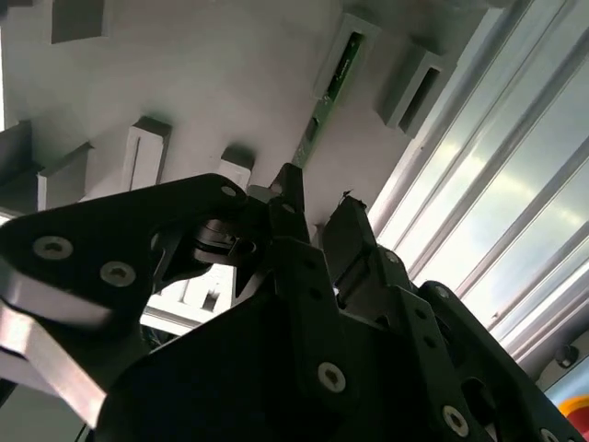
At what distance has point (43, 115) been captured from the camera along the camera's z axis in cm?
19.3

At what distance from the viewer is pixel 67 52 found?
175 mm

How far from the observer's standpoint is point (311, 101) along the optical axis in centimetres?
18.2

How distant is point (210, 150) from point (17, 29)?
0.10m

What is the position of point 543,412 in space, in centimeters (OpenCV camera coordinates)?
(5.9, 4.6, 8.5)

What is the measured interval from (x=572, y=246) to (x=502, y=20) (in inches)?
5.92

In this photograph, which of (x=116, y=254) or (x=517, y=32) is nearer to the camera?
(x=116, y=254)

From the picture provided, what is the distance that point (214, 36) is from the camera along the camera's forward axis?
0.17m

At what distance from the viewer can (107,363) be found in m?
0.06

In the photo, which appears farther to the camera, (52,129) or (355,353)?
(52,129)

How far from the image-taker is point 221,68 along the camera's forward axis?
0.18m

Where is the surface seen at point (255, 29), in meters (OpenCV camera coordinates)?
(-0.017, -0.087, 0.166)

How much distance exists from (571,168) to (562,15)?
8.3 centimetres

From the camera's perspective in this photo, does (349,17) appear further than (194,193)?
Yes

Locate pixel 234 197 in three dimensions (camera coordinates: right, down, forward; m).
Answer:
(-0.018, -0.006, 0.111)

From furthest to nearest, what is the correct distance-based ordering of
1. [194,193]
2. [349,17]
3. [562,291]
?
1. [562,291]
2. [349,17]
3. [194,193]

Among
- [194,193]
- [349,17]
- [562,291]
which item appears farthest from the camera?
[562,291]

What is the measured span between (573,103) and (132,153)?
0.23m

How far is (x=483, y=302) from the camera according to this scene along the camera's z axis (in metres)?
0.26

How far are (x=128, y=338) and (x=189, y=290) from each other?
20.3 centimetres

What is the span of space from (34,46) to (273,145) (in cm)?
12.5

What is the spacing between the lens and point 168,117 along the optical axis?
0.19 meters

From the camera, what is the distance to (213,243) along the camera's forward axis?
0.11 m
